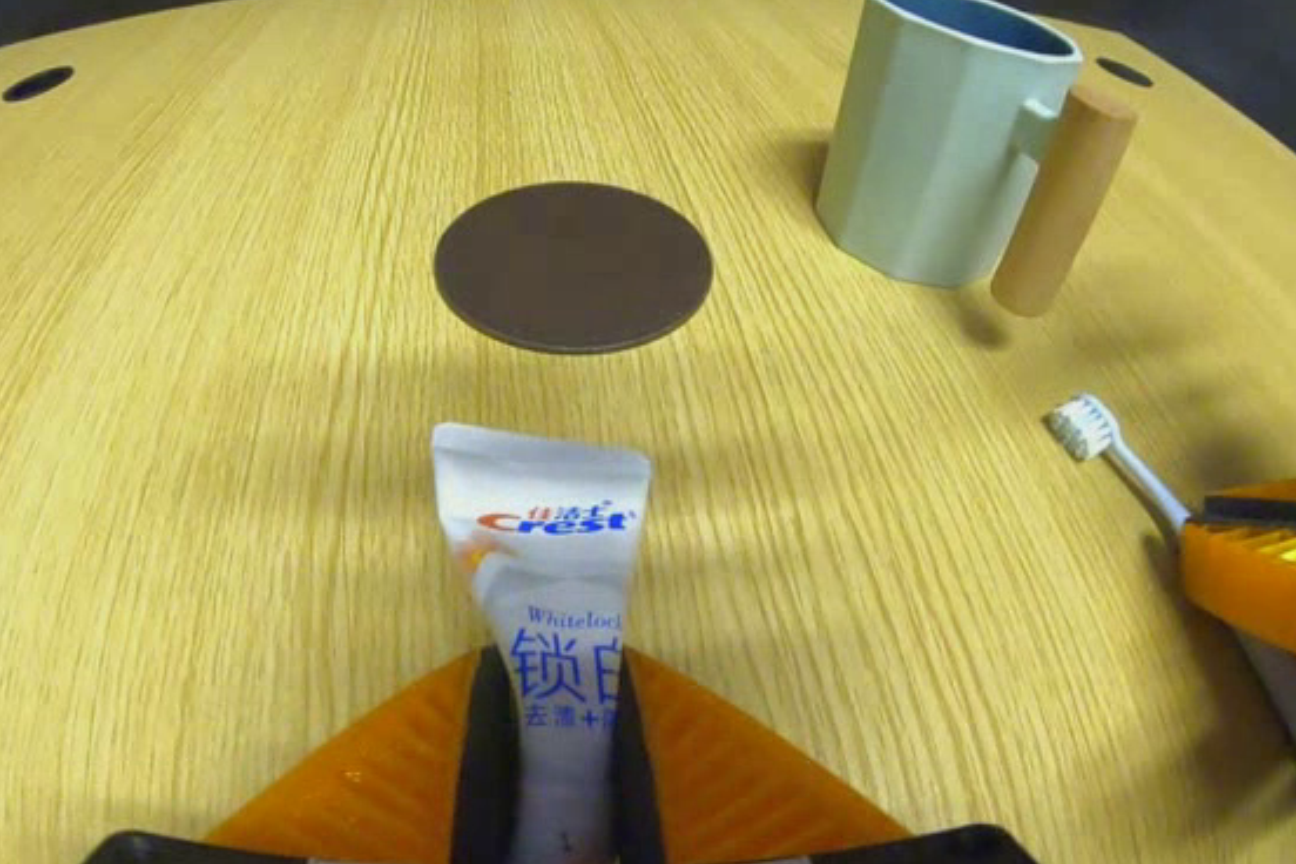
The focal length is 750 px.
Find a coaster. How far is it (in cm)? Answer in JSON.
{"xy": [574, 268], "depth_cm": 23.2}
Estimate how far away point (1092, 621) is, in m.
0.14
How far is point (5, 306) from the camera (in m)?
0.22
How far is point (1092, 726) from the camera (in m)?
0.12
